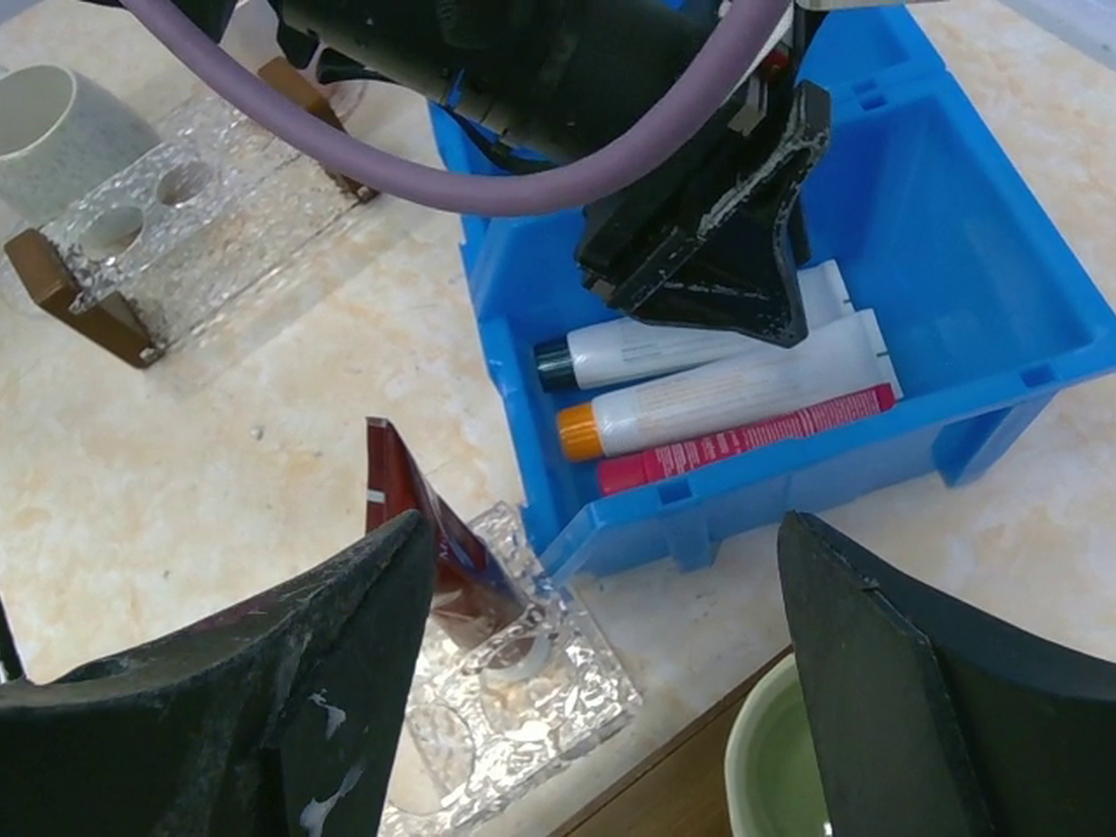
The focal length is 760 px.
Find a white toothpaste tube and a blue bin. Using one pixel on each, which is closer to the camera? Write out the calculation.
White toothpaste tube: pixel (766, 382), depth ~ 37.2 cm
Blue bin: pixel (1001, 330), depth ~ 32.4 cm
Depths: 32.4 < 37.2
Answer: blue bin
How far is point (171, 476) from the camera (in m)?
0.430
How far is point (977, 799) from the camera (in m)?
0.069
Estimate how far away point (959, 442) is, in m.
0.326
